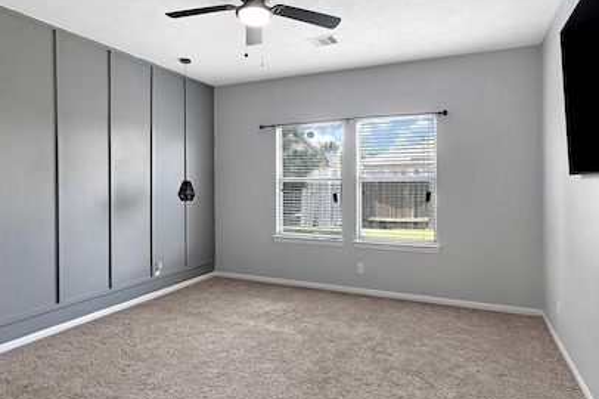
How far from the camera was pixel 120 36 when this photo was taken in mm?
3909

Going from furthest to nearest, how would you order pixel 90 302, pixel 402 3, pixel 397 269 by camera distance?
pixel 397 269
pixel 90 302
pixel 402 3

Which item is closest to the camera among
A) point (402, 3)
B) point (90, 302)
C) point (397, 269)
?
point (402, 3)

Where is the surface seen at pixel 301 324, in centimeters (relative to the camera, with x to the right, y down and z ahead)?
(1, 120, 402)

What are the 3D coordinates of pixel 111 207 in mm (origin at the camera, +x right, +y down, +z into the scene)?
(-1992, 87, 4297)

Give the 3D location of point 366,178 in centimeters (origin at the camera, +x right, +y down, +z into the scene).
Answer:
(80, -26, 519)

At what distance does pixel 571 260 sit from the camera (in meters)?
3.14

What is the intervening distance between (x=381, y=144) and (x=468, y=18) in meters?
1.72

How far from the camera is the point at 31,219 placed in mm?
3471

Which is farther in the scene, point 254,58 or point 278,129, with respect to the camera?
point 278,129

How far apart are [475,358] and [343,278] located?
7.05ft

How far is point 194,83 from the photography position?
5.58m

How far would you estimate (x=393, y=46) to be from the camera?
14.3 feet

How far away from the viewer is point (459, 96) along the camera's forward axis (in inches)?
185

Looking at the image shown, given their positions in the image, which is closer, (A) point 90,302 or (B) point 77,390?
(B) point 77,390

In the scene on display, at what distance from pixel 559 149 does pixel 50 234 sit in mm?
4343

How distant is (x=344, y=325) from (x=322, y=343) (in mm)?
509

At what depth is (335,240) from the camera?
17.5ft

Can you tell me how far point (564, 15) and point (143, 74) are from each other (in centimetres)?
403

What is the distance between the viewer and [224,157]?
5.91 meters

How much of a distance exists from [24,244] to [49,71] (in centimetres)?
155

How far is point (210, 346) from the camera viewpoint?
11.2 feet

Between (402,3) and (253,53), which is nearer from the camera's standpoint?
(402,3)
